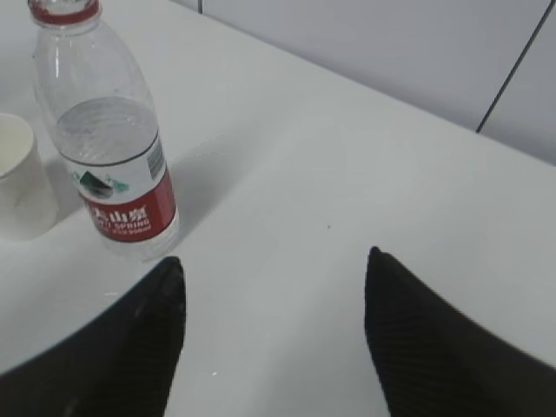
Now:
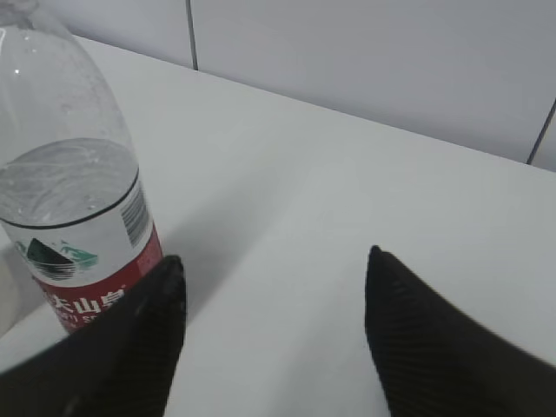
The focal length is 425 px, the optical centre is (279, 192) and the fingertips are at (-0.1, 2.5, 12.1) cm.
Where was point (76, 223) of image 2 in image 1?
[116, 164]
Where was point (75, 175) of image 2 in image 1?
[116, 130]
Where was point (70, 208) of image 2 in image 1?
[112, 153]
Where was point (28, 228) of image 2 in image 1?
[83, 165]
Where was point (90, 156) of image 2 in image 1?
[129, 120]
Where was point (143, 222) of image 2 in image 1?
[160, 163]
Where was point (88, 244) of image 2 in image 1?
[123, 178]
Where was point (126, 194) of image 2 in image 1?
[150, 146]
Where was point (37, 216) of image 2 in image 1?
[90, 157]
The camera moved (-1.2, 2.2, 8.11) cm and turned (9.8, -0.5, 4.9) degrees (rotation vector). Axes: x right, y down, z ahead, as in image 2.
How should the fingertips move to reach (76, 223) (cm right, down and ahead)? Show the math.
Match in image 1: (116, 164)
Lens distortion: small
Corrected for the turn = (116, 164) rotated by (-9.8, 0.5, -4.9) degrees = (121, 251)
Disparity in x = 121 - 76 = 45 px
Pixels from centre = 121 - 279 = -158 px
Depth = (focal length × move right - pixels from centre × move ahead) / disparity = (425 × (-1.2) - (-158) × 8.11) / 45 = (-510 - (-1281.38)) / 45 = 771.38 / 45 = 17.1 cm
Right of the camera = (x - centre x) × depth / focal length = (76 - 279) × 17.1 / 425 = -8.2 cm
Down from the camera = (y - centre y) × depth / focal length = (223 - 192) × 17.1 / 425 = 1.2 cm
Offset = (right, down, depth) - fingertips = (-8.2, 1.2, 17.1) - (-0.1, 2.5, 12.1) = (-8.1, -1.3, 5.0) cm
Between the fingers? no
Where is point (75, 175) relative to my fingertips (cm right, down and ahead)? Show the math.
Match in image 1: (116, 130)
Lens distortion: small
Corrected for the turn = (116, 130) rotated by (-9.8, 0.5, -4.9) degrees = (120, 217)
Disparity in x = 120 - 75 = 45 px
Pixels from centre = 120 - 279 = -159 px
Depth = (focal length × move right - pixels from centre × move ahead) / disparity = (425 × (-1.2) - (-159) × 8.11) / 45 = (-510 - (-1289.49)) / 45 = 779.49 / 45 = 17.3 cm
Right of the camera = (x - centre x) × depth / focal length = (75 - 279) × 17.3 / 425 = -8.3 cm
Down from the camera = (y - centre y) × depth / focal length = (175 - 192) × 17.3 / 425 = -0.7 cm
Offset = (right, down, depth) - fingertips = (-8.3, -0.7, 17.3) - (-0.1, 2.5, 12.1) = (-8.2, -3.2, 5.2) cm
Between the fingers? no
